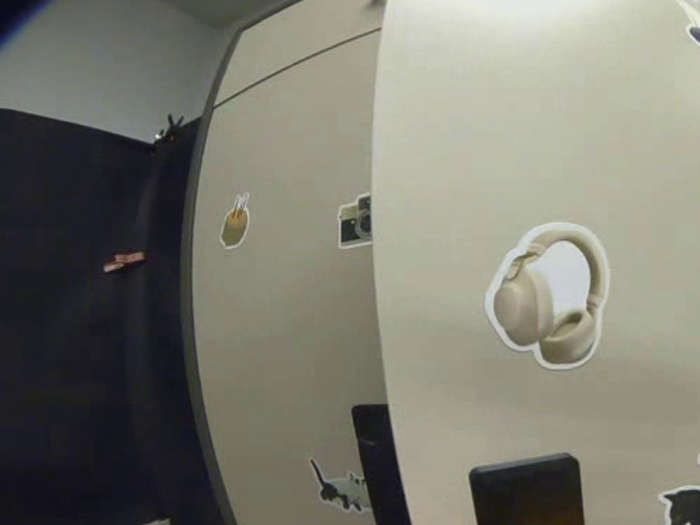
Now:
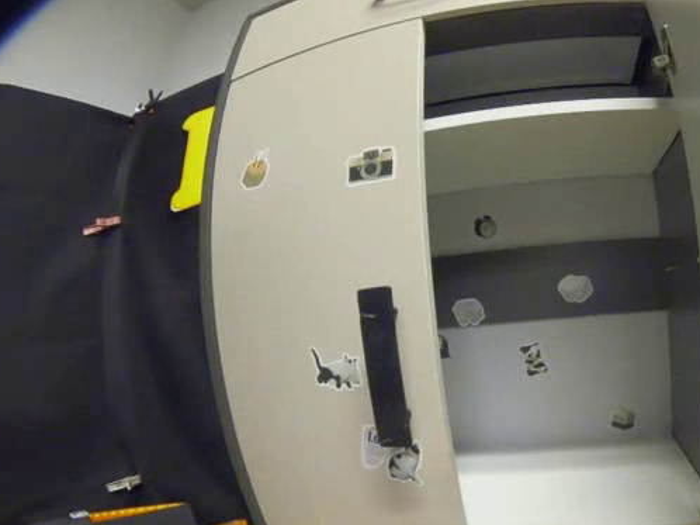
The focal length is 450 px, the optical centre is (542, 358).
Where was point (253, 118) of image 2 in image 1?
[232, 156]
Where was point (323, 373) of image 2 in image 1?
[327, 490]
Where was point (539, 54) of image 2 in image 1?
hidden
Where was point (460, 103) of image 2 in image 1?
hidden
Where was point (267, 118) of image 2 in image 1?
[247, 156]
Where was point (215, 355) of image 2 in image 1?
[208, 445]
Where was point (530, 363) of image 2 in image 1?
hidden
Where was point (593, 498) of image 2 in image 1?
out of view
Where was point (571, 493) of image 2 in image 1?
out of view
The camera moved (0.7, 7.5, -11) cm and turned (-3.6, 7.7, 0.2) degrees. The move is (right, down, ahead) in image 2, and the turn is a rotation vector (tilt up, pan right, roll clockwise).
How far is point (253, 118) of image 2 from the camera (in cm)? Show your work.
In image 1: (232, 156)
Lens distortion: too large to triangulate
Estimated depth ≈ 33.9 cm
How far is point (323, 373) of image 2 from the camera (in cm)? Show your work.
In image 1: (327, 490)
Lens distortion: too large to triangulate
Estimated depth ≈ 38.0 cm
